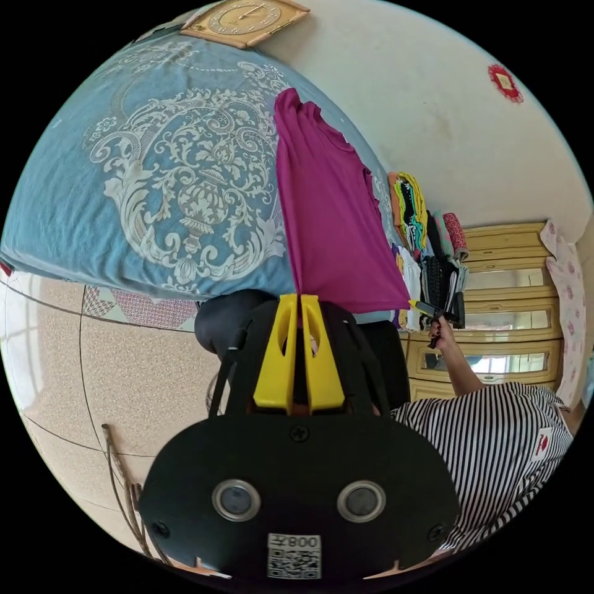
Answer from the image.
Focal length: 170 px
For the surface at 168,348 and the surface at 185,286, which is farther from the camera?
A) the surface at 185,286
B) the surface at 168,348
B
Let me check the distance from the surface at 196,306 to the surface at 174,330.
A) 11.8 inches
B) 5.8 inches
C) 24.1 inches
B
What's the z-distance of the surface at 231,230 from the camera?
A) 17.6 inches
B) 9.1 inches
B
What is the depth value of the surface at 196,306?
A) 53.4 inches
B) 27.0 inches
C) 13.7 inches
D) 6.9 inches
B
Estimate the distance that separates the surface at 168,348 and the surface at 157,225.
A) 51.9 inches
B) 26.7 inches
B
